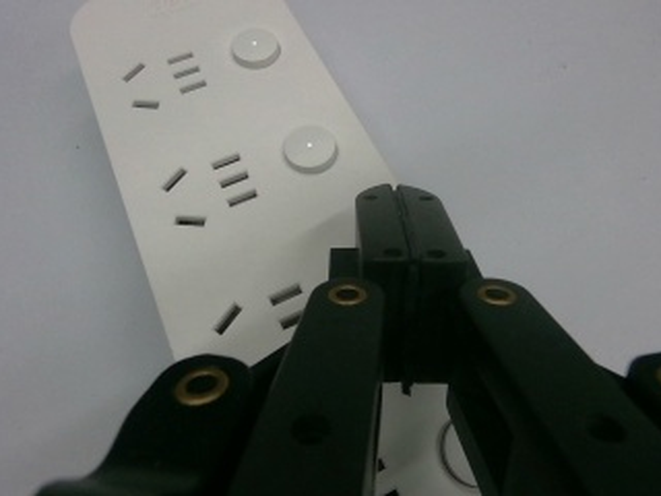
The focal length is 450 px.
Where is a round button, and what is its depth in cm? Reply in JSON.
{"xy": [308, 151], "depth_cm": 12.2}
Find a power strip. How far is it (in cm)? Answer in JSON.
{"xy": [182, 133], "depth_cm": 12.5}
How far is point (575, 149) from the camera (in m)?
0.166
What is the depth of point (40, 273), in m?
0.139
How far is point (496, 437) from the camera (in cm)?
6.7
